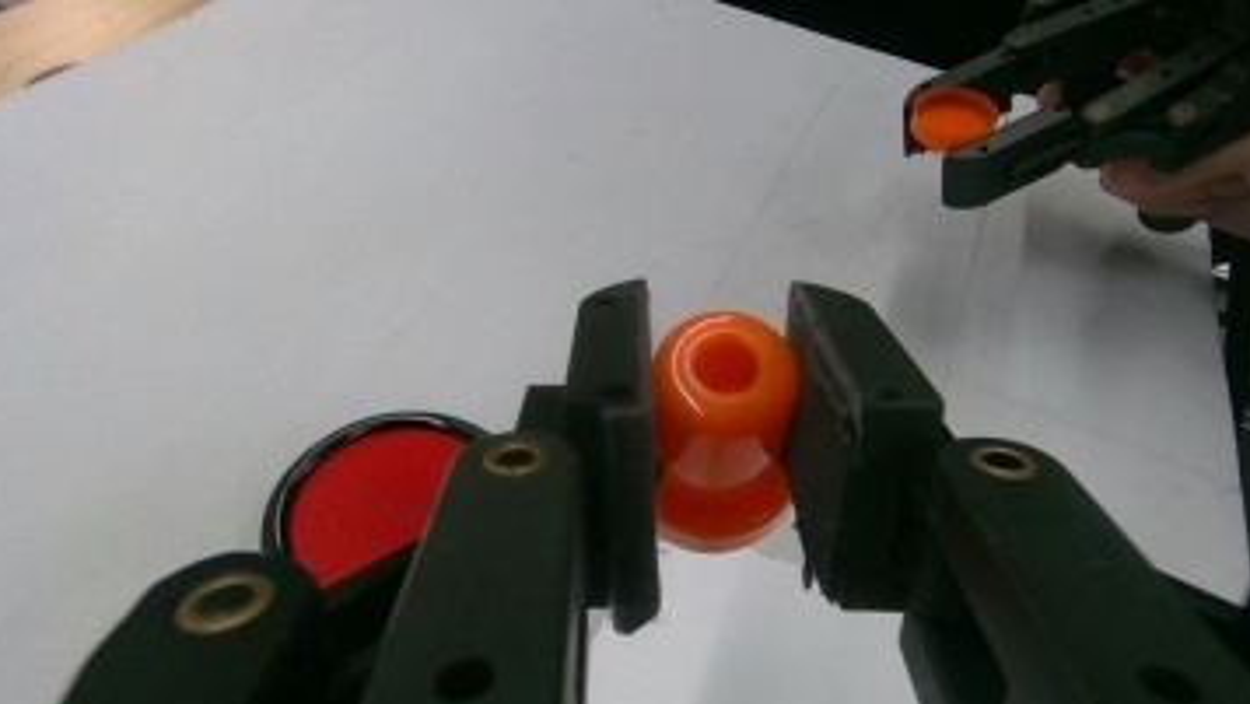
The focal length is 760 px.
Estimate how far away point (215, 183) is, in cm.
29.2
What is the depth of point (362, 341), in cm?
25.2
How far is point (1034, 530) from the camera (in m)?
0.064
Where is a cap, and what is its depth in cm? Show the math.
Position in the image: (950, 117)
Edges: (912, 120), (996, 120)
Span in pixels = 996 - 912 = 84 px
Physical span: about 2.7 cm
Distance from the camera = focal length * physical span / span in pixels = 760 * 2.7 / 84 = 24.4 cm
